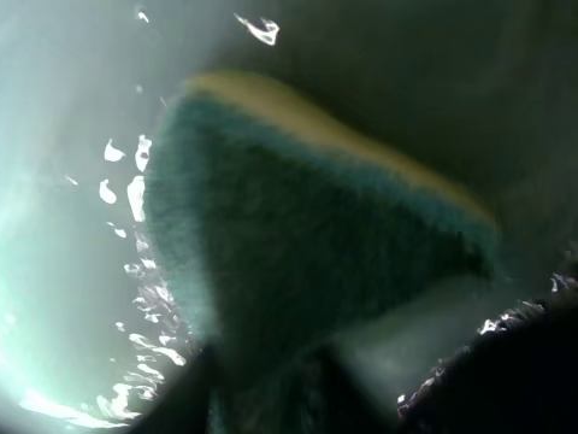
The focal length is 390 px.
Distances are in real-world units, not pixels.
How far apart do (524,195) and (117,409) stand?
14.1 cm

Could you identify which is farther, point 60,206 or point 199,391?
point 60,206

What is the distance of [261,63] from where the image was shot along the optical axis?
7.5 cm

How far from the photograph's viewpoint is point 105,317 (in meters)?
0.113

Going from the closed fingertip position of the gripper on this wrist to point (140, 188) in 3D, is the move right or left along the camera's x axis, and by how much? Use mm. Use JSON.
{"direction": "left", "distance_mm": 28}

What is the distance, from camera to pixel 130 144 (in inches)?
3.37

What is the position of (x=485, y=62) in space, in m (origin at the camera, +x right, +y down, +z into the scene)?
(0.034, -0.027, 0.071)

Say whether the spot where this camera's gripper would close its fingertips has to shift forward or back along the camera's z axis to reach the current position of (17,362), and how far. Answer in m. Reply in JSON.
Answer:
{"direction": "forward", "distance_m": 0.035}

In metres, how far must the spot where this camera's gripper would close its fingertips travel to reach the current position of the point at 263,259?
0.026

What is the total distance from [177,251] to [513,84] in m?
0.075

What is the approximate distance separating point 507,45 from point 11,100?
0.333 feet

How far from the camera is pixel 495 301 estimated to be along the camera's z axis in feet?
0.313

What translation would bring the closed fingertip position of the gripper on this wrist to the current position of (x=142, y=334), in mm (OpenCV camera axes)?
(-37, 1, 19)

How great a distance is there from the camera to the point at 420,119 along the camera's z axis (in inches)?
3.02

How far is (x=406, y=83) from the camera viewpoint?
0.074 m

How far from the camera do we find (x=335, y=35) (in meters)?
0.071

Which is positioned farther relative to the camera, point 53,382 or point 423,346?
point 53,382

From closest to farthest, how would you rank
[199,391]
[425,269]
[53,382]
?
[199,391]
[425,269]
[53,382]

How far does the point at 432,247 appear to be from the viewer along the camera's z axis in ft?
0.282

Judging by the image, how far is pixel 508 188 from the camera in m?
0.081

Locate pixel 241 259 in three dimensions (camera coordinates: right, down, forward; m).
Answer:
(-0.011, 0.010, 0.087)

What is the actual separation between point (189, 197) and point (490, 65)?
0.205 feet

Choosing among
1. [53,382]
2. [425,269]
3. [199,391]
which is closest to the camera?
[199,391]

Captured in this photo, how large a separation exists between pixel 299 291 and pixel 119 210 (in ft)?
0.158

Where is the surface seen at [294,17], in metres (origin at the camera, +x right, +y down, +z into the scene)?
(0.001, -0.036, 0.071)

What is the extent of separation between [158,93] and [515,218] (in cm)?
7.9
